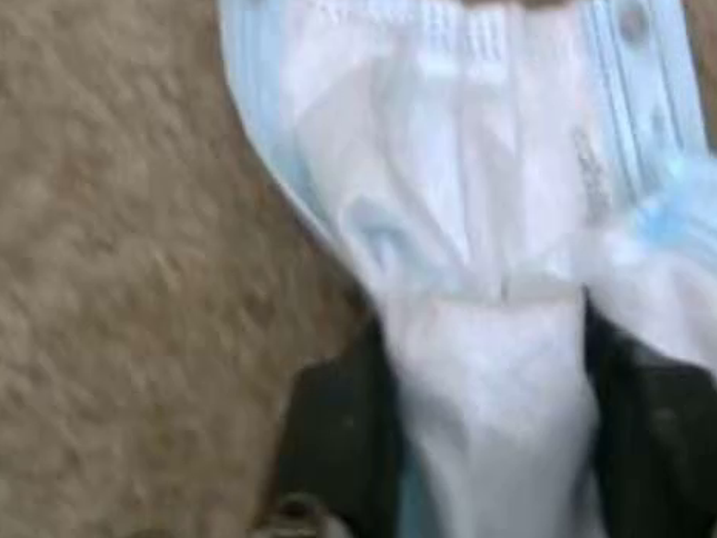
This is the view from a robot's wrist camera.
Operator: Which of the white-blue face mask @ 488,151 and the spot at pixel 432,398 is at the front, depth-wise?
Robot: That's the spot at pixel 432,398.
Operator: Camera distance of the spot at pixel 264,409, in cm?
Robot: Approximately 11.8 centimeters.
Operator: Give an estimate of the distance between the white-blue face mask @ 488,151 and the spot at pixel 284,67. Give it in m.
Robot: About 0.037 meters apart.
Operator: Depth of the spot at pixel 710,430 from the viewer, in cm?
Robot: I'd say 8.8 centimeters.
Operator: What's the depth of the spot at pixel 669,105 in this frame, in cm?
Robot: Roughly 13.5 centimeters from the viewpoint.
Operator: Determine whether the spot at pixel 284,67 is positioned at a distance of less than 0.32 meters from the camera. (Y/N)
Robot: Y
